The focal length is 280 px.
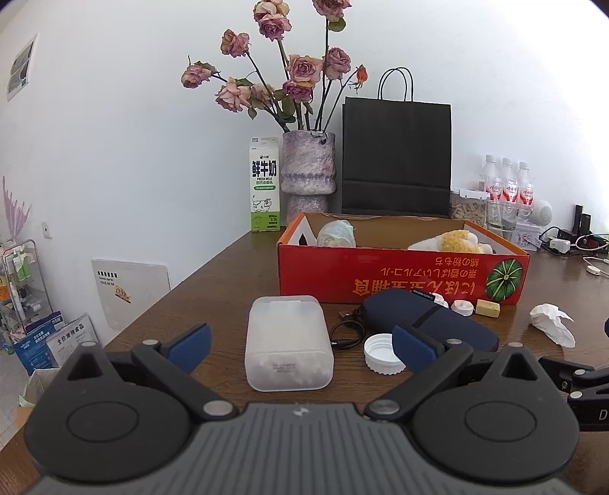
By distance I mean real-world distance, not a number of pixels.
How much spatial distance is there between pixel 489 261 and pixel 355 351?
0.636 feet

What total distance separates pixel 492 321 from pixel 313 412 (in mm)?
303

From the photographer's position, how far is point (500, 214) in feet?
1.765

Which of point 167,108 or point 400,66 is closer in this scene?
point 400,66

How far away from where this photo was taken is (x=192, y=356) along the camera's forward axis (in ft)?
0.359

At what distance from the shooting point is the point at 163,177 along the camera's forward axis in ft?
2.580

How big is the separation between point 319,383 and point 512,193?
2.364ft

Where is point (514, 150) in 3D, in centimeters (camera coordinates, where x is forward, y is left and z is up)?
(59.5, -59.8, 29.4)

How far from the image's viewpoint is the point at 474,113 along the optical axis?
59.2 cm

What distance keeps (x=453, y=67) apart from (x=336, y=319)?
73.5 centimetres

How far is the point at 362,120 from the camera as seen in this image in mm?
568

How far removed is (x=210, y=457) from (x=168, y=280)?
95.4 centimetres

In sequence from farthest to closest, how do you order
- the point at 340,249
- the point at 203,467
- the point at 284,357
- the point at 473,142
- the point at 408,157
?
the point at 473,142
the point at 408,157
the point at 340,249
the point at 284,357
the point at 203,467

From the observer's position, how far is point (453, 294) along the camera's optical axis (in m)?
0.301

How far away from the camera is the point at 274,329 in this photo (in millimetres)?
208

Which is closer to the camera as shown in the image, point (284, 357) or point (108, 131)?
point (284, 357)

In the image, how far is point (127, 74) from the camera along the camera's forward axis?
2.274 feet

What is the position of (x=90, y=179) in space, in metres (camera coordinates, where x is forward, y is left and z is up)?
(0.832, 0.802, 0.286)

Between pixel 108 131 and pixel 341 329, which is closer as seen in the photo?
pixel 341 329

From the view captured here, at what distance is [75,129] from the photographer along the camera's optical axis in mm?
779

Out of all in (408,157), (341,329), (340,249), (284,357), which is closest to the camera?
(284,357)

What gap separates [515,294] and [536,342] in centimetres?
9.3

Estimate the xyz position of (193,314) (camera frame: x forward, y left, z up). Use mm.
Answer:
(299, 122, -67)
